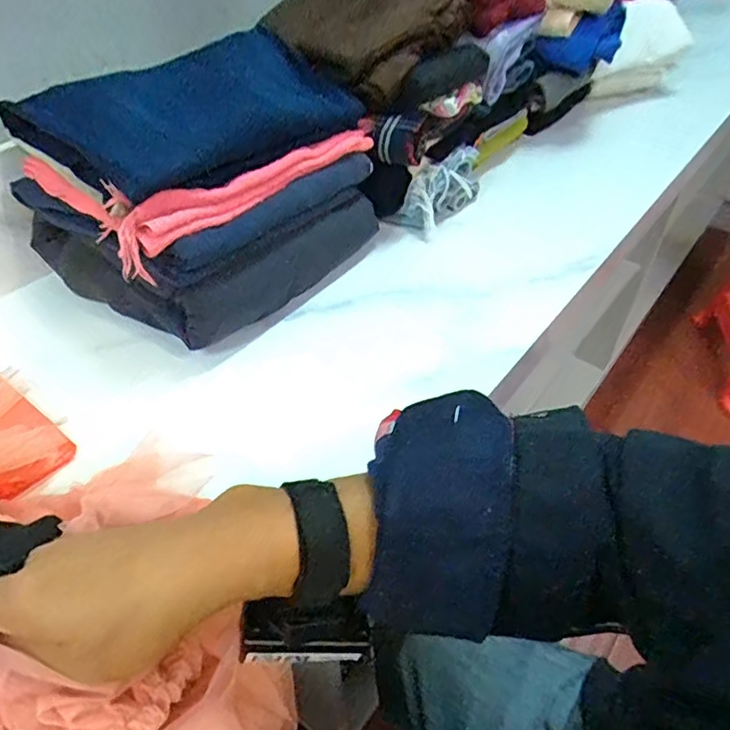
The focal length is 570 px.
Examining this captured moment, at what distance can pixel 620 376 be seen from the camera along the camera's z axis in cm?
160.4

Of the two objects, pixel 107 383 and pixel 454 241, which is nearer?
pixel 107 383

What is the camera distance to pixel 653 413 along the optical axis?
155.5 centimetres

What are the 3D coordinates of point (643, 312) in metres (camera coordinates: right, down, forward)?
(0.646, -0.123, 1.330)

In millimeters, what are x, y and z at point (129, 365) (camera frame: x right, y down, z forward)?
(-233, 0, 567)

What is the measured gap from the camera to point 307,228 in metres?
0.603

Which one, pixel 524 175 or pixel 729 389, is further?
pixel 729 389

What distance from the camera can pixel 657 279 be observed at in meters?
1.271

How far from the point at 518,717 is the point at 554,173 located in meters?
0.824

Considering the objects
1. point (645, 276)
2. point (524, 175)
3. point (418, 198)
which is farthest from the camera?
point (645, 276)

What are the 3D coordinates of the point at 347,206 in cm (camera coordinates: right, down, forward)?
(-2.0, -17.7, 64.0)

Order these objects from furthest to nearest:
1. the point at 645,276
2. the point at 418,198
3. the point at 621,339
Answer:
the point at 621,339 → the point at 645,276 → the point at 418,198

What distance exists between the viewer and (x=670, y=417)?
5.043 feet

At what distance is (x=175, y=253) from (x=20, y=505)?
0.761ft

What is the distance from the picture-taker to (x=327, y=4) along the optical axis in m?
0.600

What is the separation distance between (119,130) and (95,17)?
0.527 feet

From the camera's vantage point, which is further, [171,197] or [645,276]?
[645,276]

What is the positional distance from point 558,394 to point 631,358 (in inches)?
12.52

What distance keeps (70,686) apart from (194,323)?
0.327 metres

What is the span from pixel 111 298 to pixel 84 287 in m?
0.045

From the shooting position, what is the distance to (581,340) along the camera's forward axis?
1357 millimetres

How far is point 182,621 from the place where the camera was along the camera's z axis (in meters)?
0.267

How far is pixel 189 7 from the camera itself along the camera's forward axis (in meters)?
0.664
